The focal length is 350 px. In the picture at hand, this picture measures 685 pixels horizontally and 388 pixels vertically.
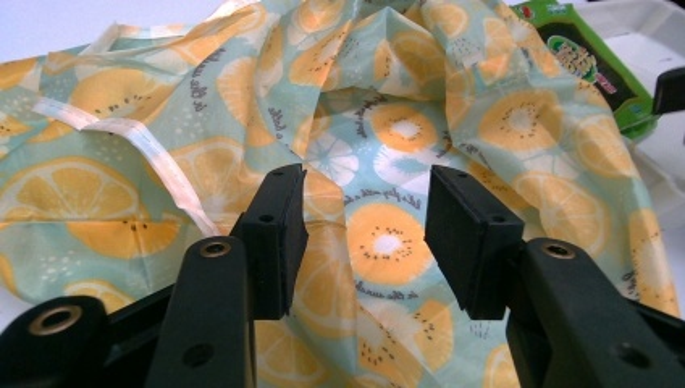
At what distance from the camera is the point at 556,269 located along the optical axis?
6.7cm

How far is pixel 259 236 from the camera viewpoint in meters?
0.076

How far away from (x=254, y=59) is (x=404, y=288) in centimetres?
12.2

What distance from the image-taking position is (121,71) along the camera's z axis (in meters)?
0.151

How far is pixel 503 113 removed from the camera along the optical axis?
0.653 feet

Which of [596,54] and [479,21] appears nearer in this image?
[479,21]

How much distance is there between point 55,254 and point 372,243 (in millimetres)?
133

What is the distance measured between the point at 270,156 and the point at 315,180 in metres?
0.024

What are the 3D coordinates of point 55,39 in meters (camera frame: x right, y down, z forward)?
(-0.187, -0.101, 0.227)

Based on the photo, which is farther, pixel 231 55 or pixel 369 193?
pixel 369 193

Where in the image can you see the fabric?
[388,122]

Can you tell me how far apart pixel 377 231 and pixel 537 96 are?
11.5 centimetres

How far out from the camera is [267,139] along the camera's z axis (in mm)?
136

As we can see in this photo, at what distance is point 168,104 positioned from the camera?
129mm

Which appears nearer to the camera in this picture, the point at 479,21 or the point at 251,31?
the point at 251,31

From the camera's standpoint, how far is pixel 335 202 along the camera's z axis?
0.108 m

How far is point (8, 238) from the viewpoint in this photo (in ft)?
0.425

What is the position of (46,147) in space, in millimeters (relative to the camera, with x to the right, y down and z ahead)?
(-113, -18, 133)
